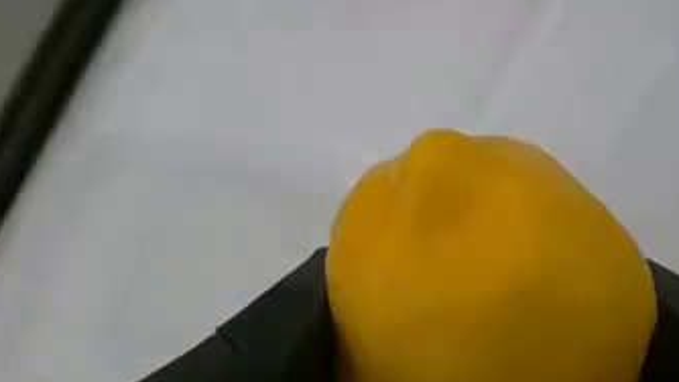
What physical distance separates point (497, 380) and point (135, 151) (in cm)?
31.1

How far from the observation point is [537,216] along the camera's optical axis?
0.08m

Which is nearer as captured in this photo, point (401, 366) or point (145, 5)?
point (401, 366)

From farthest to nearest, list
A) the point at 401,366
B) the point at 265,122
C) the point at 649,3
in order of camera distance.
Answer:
the point at 265,122 > the point at 649,3 > the point at 401,366

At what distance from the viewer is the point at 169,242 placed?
13.66 inches

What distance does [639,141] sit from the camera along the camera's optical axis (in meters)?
0.29

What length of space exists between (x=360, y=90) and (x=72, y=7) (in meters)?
0.16

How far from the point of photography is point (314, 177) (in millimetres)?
330

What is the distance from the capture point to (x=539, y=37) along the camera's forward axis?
0.31m

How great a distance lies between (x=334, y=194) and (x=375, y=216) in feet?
0.78

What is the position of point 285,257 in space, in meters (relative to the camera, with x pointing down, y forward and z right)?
(0.032, 0.331, -0.025)

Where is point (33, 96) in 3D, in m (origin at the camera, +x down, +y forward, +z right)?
(-0.050, 0.361, -0.158)

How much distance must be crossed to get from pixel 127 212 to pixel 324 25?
0.14 metres

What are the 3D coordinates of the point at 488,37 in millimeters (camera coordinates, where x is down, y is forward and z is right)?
(-75, 312, 73)

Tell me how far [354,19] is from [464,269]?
272 mm

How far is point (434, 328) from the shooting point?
0.07m

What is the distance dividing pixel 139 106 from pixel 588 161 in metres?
0.23

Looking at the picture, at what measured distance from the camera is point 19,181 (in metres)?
0.37

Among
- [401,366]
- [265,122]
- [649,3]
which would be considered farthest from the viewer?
[265,122]

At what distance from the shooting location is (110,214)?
0.36m

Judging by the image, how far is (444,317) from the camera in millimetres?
74

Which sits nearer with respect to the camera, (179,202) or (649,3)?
(649,3)
